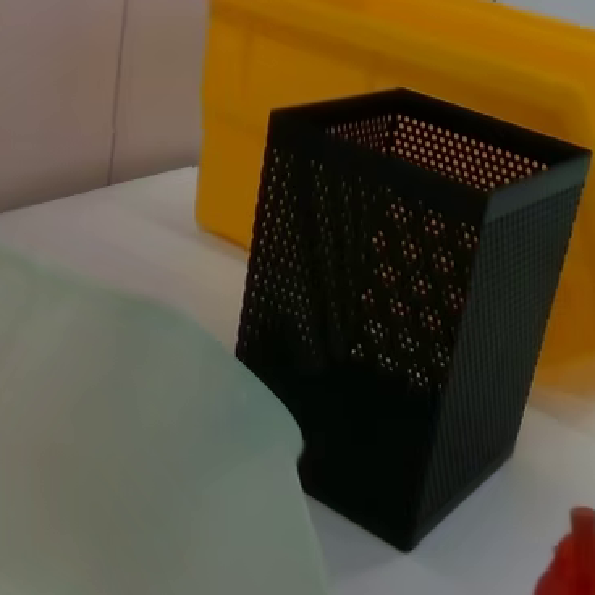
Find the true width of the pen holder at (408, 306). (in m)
0.095 metres
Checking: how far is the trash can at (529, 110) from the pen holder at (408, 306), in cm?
11.1 centimetres
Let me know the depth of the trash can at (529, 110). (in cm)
33.8 centimetres
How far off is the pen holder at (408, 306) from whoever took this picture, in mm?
254 millimetres
